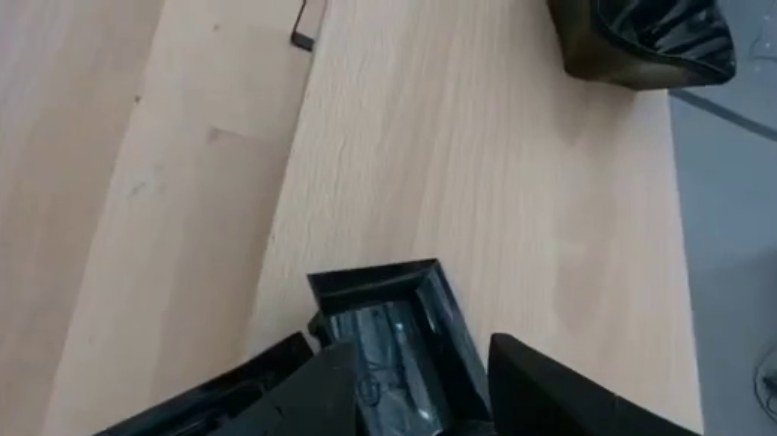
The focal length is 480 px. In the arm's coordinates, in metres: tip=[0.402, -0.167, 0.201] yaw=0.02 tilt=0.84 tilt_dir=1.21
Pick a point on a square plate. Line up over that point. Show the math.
Square plate: pixel (399, 366)
Spot straight below the gripper: (260, 429)
Offset right in the picture ≈ 0.010 m
Offset up in the picture ≈ 0.004 m
Picture right, in the arm's axes = (cos(yaw), sin(yaw)) = (cos(0.02), sin(0.02)) = (1.000, 0.020)
Picture up, in the arm's axes = (-sin(yaw), cos(yaw)) = (-0.020, 1.000)
Move = offset right × picture right + offset up × picture up = 0.010 × (1.000, 0.020) + 0.004 × (-0.020, 1.000) = (0.010, 0.004) m
New position = tip + move = (0.402, -0.167) + (0.010, 0.004) = (0.412, -0.163) m
Distance to move = √(0.010² + 0.004²) = 0.011 m
Lined up before the move (within 0.02 m)? 0.011 < 0.02, so yes
